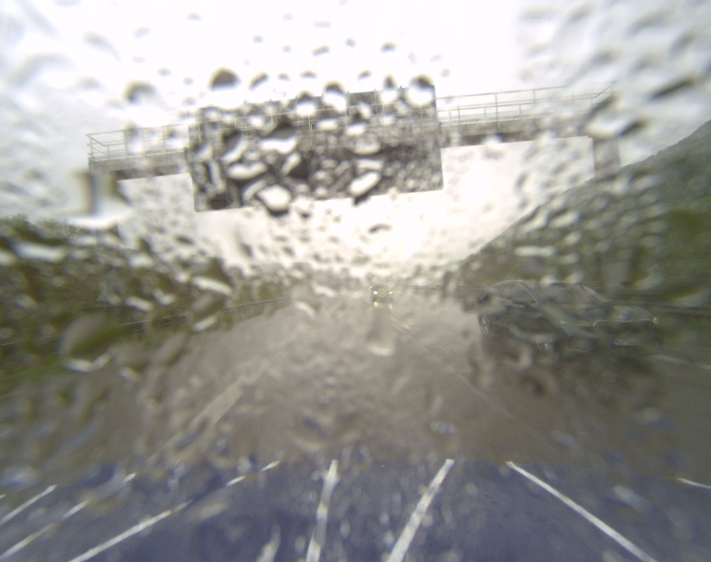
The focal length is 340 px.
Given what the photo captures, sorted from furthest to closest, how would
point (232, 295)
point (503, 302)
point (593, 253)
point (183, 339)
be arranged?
point (593, 253)
point (232, 295)
point (183, 339)
point (503, 302)

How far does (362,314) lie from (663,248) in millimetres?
45856

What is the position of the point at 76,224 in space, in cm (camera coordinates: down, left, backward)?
(-318, 1602, -1857)

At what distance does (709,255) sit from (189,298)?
1944 inches

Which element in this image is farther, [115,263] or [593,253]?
[593,253]

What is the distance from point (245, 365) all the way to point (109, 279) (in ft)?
33.3

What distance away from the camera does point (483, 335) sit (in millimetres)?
9646

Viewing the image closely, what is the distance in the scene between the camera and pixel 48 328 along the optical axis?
34.5 feet

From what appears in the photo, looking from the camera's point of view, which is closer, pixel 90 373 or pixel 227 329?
pixel 90 373

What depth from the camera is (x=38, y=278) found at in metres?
13.3

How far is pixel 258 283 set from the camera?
147 feet

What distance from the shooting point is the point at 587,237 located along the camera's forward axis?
234 ft

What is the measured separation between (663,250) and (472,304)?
4835cm

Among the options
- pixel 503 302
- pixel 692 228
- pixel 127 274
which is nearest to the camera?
pixel 503 302

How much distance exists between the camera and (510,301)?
29.8 feet

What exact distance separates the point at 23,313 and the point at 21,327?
1.01 meters

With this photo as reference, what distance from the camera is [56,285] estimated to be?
13.5m

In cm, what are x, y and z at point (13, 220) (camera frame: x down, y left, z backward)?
(-278, 1580, -1478)

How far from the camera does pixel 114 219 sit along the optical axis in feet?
46.7

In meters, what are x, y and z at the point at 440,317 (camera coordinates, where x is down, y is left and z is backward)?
(1.55, -3.50, -14.43)

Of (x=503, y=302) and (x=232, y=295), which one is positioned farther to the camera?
(x=232, y=295)

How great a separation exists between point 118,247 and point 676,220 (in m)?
65.8

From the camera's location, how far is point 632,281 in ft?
45.9
